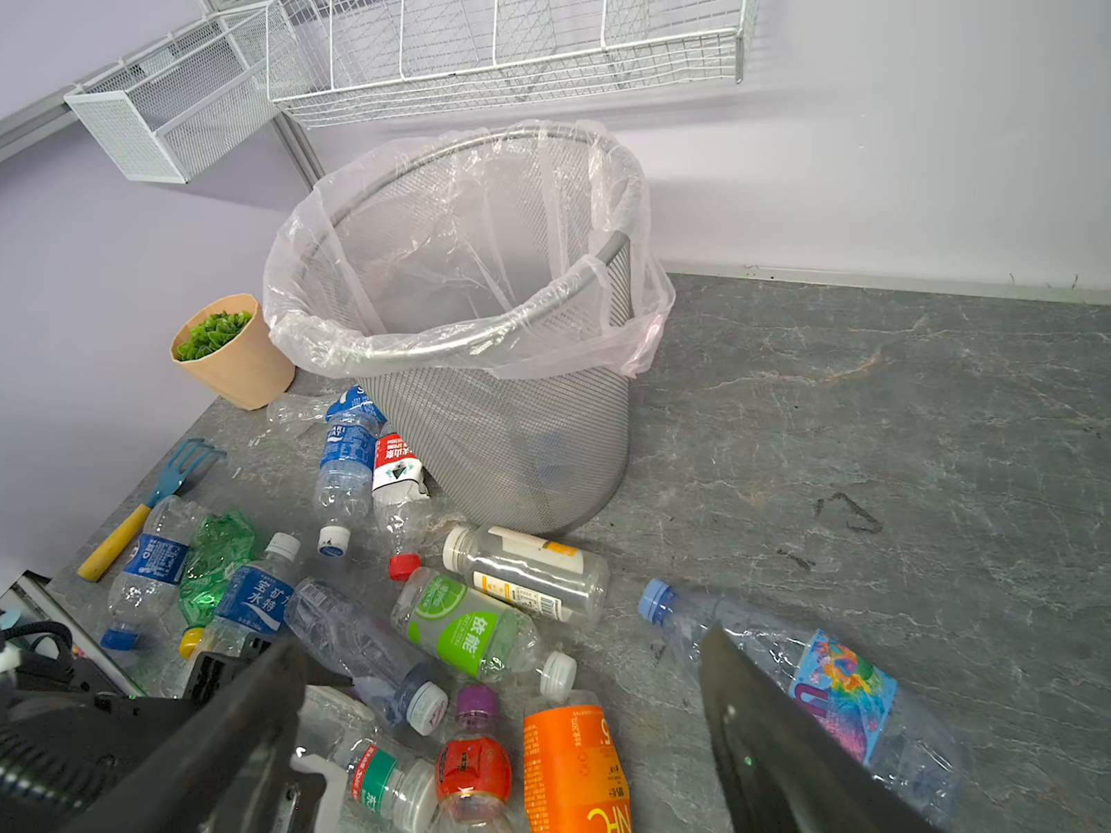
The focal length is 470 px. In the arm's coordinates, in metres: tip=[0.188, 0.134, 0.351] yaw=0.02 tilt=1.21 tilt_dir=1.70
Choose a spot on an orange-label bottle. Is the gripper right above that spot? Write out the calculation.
Orange-label bottle: pixel (574, 773)
Going straight down, the gripper lands at: (617, 791)
Offset right in the picture ≈ -0.026 m
Offset up in the picture ≈ 0.010 m
Picture right, in the arm's axes = (cos(yaw), sin(yaw)) = (cos(0.02), sin(0.02)) = (1.000, 0.020)
Picture up, in the arm's axes = (-sin(yaw), cos(yaw)) = (-0.020, 1.000)
Move = offset right × picture right + offset up × picture up = -0.026 × (1.000, 0.020) + 0.010 × (-0.020, 1.000) = (-0.026, 0.009) m
New position = tip + move = (0.188, 0.134) + (-0.026, 0.009) = (0.162, 0.143) m
Distance to move = √((-0.026)² + 0.009²) = 0.028 m
Lined up (within 0.02 m)? 0.028 ≥ 0.02, so no
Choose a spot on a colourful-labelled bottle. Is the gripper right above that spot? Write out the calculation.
Colourful-labelled bottle: pixel (459, 623)
Going straight down, the gripper lands at: (617, 791)
Offset right in the picture ≈ -0.111 m
Offset up in the picture ≈ 0.105 m
Picture right, in the arm's axes = (cos(yaw), sin(yaw)) = (cos(0.02), sin(0.02)) = (1.000, 0.020)
Picture up, in the arm's axes = (-sin(yaw), cos(yaw)) = (-0.020, 1.000)
Move = offset right × picture right + offset up × picture up = -0.111 × (1.000, 0.020) + 0.105 × (-0.020, 1.000) = (-0.113, 0.103) m
New position = tip + move = (0.188, 0.134) + (-0.113, 0.103) = (0.075, 0.237) m
Distance to move = √((-0.113)² + 0.103²) = 0.153 m
Lined up (within 0.02 m)? 0.153 ≥ 0.02, so no
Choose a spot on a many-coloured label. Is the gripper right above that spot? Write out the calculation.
Many-coloured label: pixel (843, 689)
Going straight down, the gripper lands at: (617, 791)
Offset right in the picture ≈ 0.153 m
Offset up in the picture ≈ 0.045 m
Picture right, in the arm's axes = (cos(yaw), sin(yaw)) = (cos(0.02), sin(0.02)) = (1.000, 0.020)
Picture up, in the arm's axes = (-sin(yaw), cos(yaw)) = (-0.020, 1.000)
Move = offset right × picture right + offset up × picture up = 0.153 × (1.000, 0.020) + 0.045 × (-0.020, 1.000) = (0.152, 0.048) m
New position = tip + move = (0.188, 0.134) + (0.152, 0.048) = (0.340, 0.182) m
Distance to move = √(0.152² + 0.048²) = 0.159 m
Lined up (within 0.02 m)? 0.159 ≥ 0.02, so no
